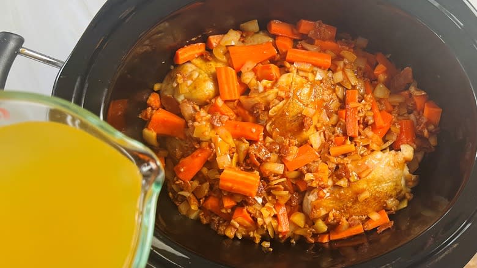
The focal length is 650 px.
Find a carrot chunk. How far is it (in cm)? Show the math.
Pixel: (251, 54)
Edges: (230, 58), (275, 49)
Apparent size = sqrt((275 - 230)**2 + (58 - 49)**2) = 46 px
True size ~ 4.0 cm
Distance = focal length * true size / apparent size = 650 * 4.0 / 46 = 56.5 cm
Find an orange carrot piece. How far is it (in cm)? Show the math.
Pixel: (309, 57)
Edges: (287, 53), (331, 62)
Apparent size = sqrt((331 - 287)**2 + (62 - 53)**2) = 45 px
True size ~ 3.9 cm
Distance = focal length * true size / apparent size = 650 * 3.9 / 45 = 56.3 cm
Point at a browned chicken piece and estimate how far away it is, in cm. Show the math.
Pixel: (371, 183)
Edges: (309, 215), (411, 157)
Apparent size = sqrt((411 - 309)**2 + (215 - 157)**2) = 117 px
True size ~ 9.9 cm
Distance = focal length * true size / apparent size = 650 * 9.9 / 117 = 55.0 cm
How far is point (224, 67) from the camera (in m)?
0.564
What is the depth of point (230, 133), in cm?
55.3
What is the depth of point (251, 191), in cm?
54.0
